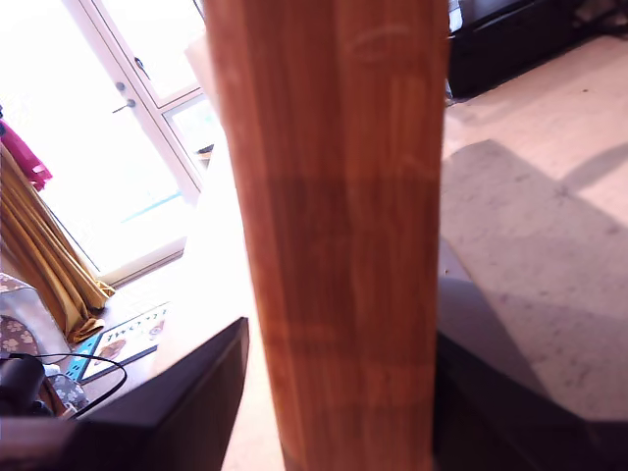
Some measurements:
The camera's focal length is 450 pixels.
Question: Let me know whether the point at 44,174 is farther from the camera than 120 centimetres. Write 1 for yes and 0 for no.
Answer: 1

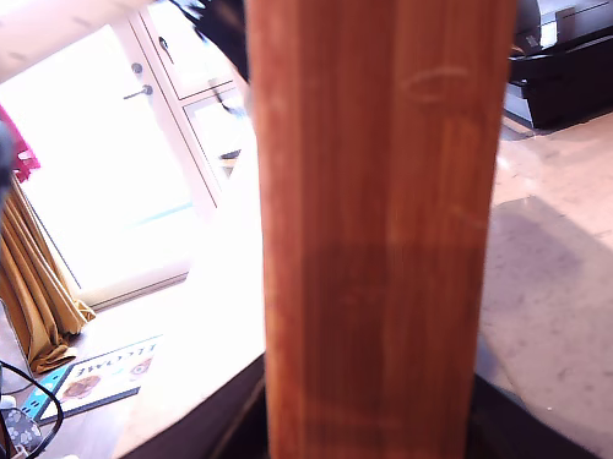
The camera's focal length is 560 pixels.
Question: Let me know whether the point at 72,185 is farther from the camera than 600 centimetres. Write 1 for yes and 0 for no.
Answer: 0

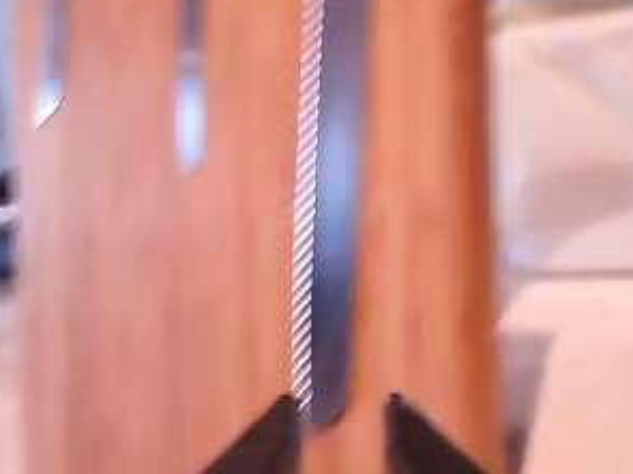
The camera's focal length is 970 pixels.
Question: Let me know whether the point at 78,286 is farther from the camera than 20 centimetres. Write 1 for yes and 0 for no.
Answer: 1

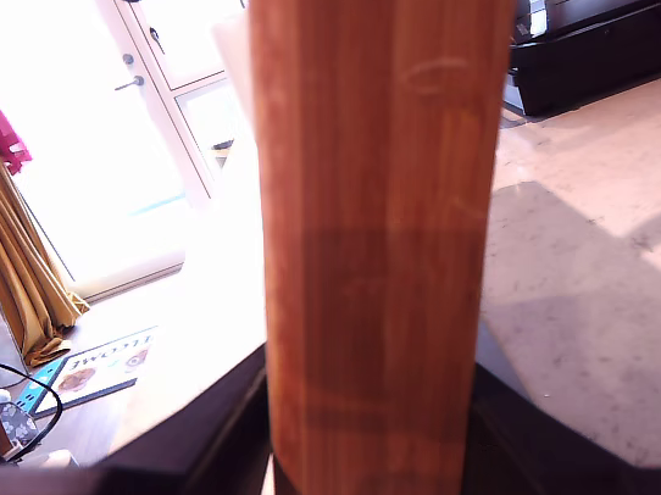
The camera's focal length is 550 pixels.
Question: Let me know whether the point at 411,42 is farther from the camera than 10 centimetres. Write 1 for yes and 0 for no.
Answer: 0

